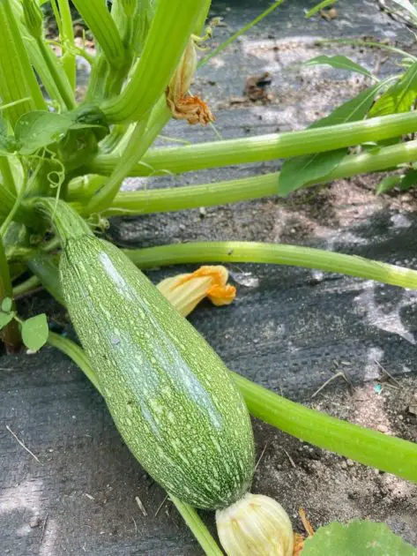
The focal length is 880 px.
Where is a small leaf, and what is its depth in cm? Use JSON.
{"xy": [331, 158], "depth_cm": 63.4}
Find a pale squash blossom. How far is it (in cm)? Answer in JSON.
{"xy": [182, 90], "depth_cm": 53.0}
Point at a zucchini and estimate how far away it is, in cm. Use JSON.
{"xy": [153, 371], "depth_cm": 49.6}
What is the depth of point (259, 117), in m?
0.827
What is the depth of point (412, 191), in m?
0.737
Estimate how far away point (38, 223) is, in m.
0.603
